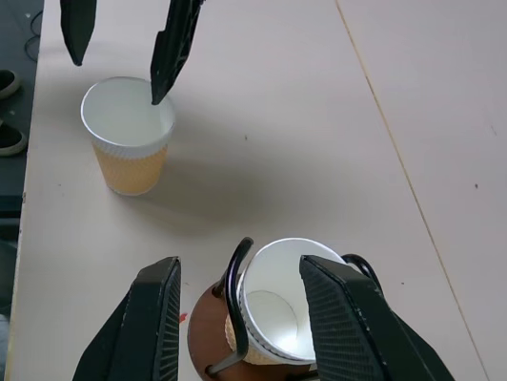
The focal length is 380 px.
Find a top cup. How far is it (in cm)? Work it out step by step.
Position in the image: (131, 129)
Edge pixels: (113, 77), (155, 184)
Size in the image = sqrt((155 - 113)^2 + (184 - 77)^2) = 115 px
Actual size: about 9.9 cm
Distance from the camera = focal length * actual size / size in the image = 380 * 9.9 / 115 = 32.7 cm
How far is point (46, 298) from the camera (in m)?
0.31
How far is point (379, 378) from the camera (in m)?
0.06
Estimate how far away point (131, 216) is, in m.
0.35
